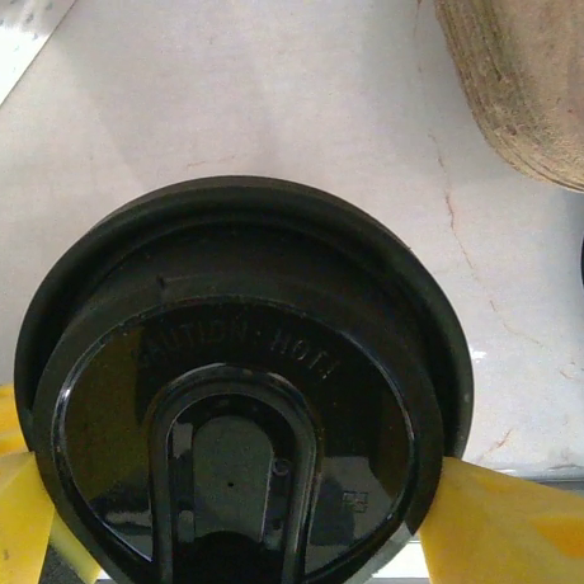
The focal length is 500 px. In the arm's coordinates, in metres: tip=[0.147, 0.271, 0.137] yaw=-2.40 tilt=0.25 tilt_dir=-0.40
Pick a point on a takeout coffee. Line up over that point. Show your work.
Takeout coffee: at (232, 381)
Where the gripper would land: (237, 483)
Error right in the picture ≈ 0.000 m
Error up in the picture ≈ 0.025 m
Picture right, in the arm's axes = (cos(yaw), sin(yaw)) = (cos(-2.40), sin(-2.40)) = (-0.737, -0.675)
Picture up, in the arm's axes = (-sin(yaw), cos(yaw)) = (0.675, -0.737)
Move = error right × picture right + error up × picture up = 0.000 × (-0.737, -0.675) + 0.025 × (0.675, -0.737) = (0.017, -0.018) m
Target = tip + move = (0.147, 0.271) + (0.017, -0.018) = (0.164, 0.253) m
Length of the move = √(0.017² + (-0.018)²) = 0.025 m
Already lined up (within 0.02 m)? 0.025 ≥ 0.02, so no
